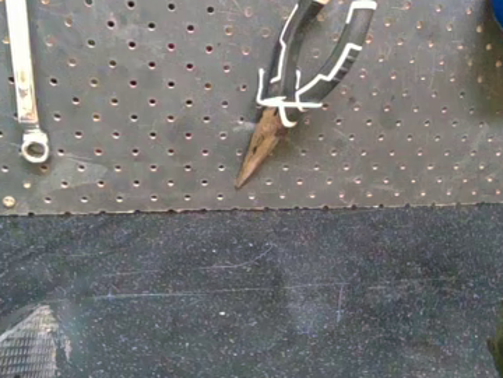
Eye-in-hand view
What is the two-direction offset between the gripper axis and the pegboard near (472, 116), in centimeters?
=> You'd move 15.7 cm right and 6.1 cm down.
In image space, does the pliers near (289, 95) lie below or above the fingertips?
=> The pliers near (289, 95) appears above the fingertips in the frame.
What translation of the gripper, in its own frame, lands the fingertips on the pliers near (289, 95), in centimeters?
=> Move the gripper 0.3 cm right, 2.8 cm down and 23.9 cm forward.
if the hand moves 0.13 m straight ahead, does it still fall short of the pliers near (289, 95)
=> yes
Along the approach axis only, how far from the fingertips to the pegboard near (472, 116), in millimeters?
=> 296 mm.
